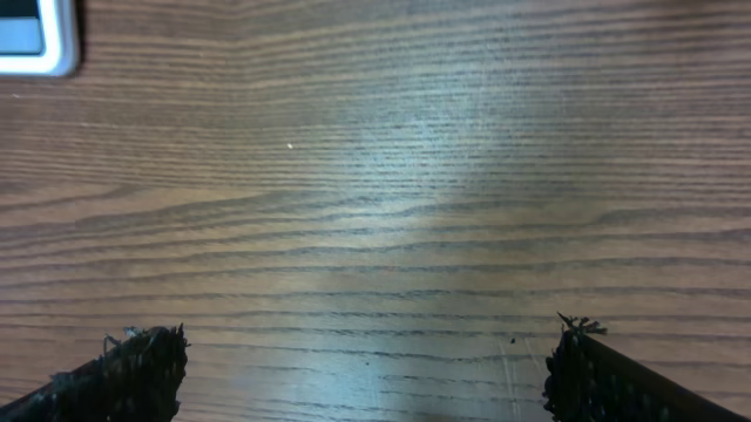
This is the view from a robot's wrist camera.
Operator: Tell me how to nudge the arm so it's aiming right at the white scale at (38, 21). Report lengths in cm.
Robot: 16 centimetres left / 8 centimetres up.
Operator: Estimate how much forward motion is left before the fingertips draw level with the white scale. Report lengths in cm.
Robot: 12 centimetres.
